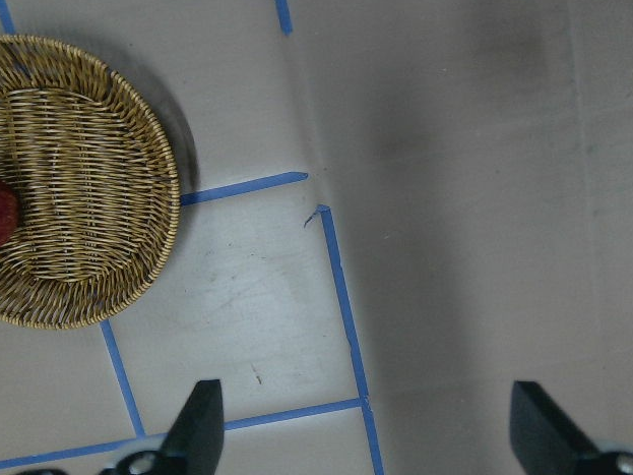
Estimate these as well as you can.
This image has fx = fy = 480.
[request] distance camera the spot at x=200, y=67
(Unit: centimeters) Tell me briefly.
[reply] 41.6 centimetres or so.
[request] From the camera's point of view, which is nearer: the spot at x=192, y=440 or the spot at x=623, y=113? Tell me briefly.
[reply] The spot at x=192, y=440 is nearer.
[request] How far back from the lens is the spot at x=140, y=138 (centimeters)? Tell me briefly.
[reply] 42.1 centimetres or so.
[request] Report the depth value at the spot at x=354, y=321. (Unit: centimeters) Tell me briefly.
[reply] 46.8 centimetres, roughly.
[request] The spot at x=607, y=87 is how far from the camera (centimeters)? Tell me briefly.
[reply] It's 40.9 centimetres away.
[request] Length of the straight line joining the spot at x=266, y=240 and the spot at x=623, y=113 (centimeters)? Tell me briefly.
[reply] I get 34.0 centimetres.
[request] Tell me the distance between the camera and the spot at x=266, y=240. (Unit: centimeters) Tell me briefly.
[reply] It's 45.2 centimetres away.
[request] The spot at x=607, y=87 is how far from the spot at x=354, y=321 (centimeters)? Tell me briefly.
[reply] 31.0 centimetres or so.
